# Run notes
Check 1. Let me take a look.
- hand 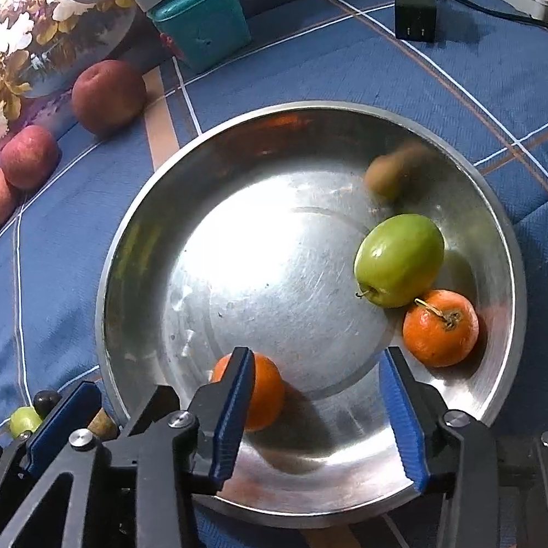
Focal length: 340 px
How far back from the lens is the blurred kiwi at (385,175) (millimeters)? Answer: 194 mm
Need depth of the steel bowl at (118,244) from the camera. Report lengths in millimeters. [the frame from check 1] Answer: 186 mm
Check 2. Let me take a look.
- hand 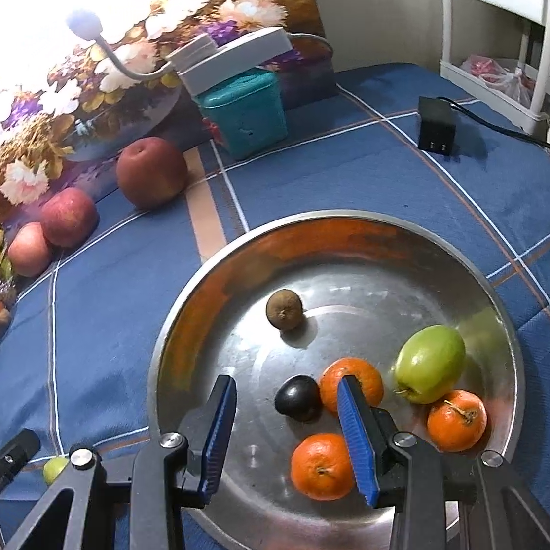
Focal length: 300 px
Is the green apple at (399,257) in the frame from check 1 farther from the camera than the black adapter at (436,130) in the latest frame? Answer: no
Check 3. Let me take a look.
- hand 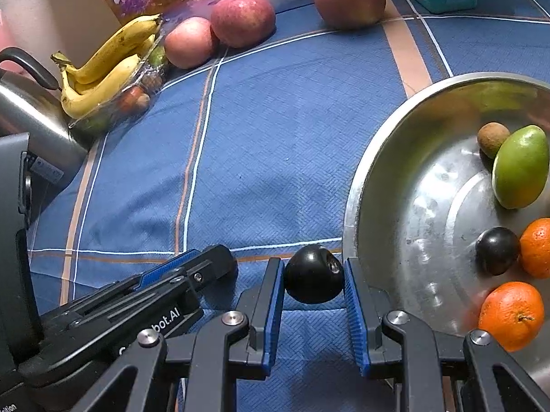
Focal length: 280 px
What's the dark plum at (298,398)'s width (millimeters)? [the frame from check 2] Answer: 28 mm
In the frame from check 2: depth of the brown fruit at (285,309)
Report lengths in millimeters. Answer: 194 mm
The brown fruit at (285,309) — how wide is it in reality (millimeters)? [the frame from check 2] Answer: 25 mm
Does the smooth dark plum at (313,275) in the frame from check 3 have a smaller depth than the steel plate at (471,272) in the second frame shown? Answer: yes
